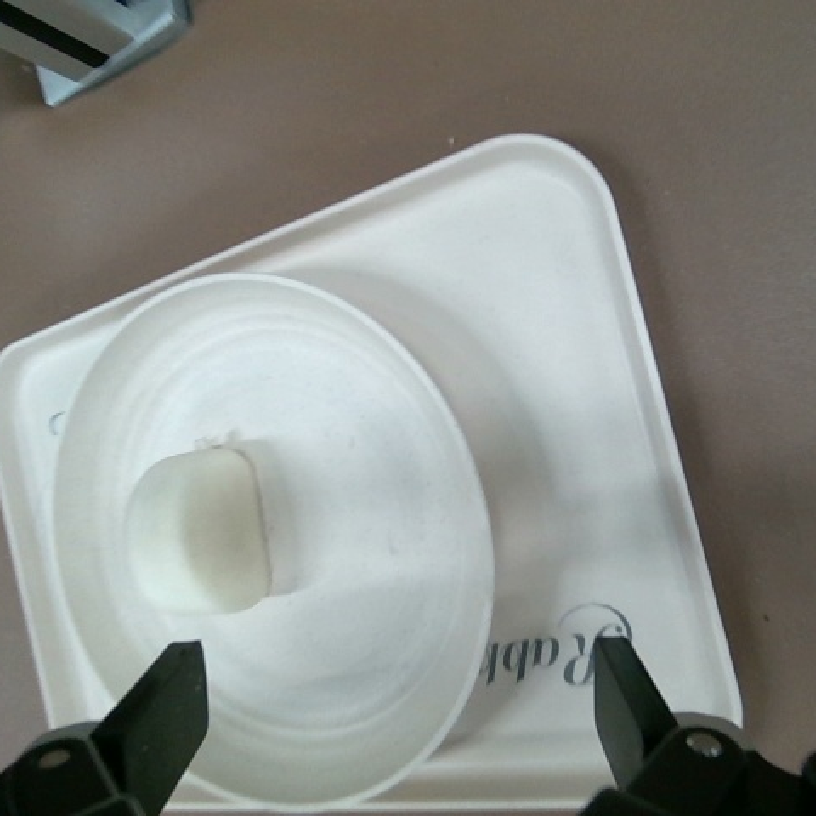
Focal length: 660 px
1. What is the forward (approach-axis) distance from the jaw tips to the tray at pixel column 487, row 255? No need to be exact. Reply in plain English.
Counting only the direction the gripper points, the tray is ahead of the jaw tips by 77 millimetres.
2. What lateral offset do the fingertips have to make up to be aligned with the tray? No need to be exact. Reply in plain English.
Seen from the wrist camera, the tray is offset from the fingertips by 26 millimetres to the right.
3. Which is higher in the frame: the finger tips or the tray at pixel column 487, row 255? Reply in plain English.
In the frame, the tray at pixel column 487, row 255 appears higher than the finger tips.
